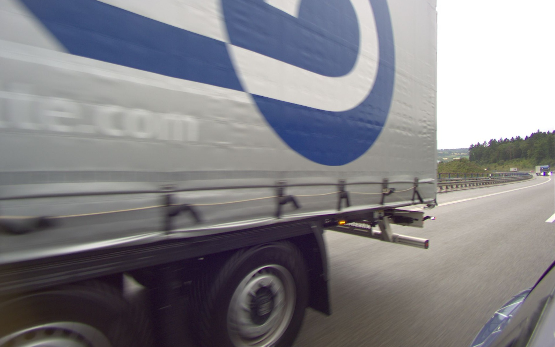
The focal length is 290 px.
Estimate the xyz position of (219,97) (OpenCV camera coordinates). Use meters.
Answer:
(-0.32, -0.41, 1.69)

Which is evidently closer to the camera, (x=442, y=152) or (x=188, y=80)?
(x=188, y=80)

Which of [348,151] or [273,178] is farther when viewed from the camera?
[348,151]

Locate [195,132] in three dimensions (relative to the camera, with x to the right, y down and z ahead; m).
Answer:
(-0.45, -0.21, 1.65)

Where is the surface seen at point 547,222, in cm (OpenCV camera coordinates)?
(812, 149, 851)

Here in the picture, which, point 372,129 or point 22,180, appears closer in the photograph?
point 22,180

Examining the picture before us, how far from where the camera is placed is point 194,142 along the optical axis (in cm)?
166

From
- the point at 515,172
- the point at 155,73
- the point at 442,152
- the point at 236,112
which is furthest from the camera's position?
the point at 515,172

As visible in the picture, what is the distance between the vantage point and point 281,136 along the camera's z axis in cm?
191

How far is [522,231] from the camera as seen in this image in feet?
23.4

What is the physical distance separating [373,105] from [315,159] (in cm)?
111

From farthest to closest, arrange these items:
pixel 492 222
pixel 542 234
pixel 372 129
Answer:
pixel 492 222 → pixel 542 234 → pixel 372 129

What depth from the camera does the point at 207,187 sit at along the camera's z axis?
5.52 ft

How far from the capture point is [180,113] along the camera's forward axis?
159 cm

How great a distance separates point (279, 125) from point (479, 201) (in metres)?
16.1

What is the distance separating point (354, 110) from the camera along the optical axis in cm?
268

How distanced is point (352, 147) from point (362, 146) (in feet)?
0.62

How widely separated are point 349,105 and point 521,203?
1530 centimetres

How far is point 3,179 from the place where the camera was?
1.07 m

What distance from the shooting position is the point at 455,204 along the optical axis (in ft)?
42.6

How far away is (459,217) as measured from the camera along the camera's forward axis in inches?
364

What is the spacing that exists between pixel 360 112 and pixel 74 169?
229cm

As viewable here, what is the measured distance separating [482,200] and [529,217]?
19.2 ft
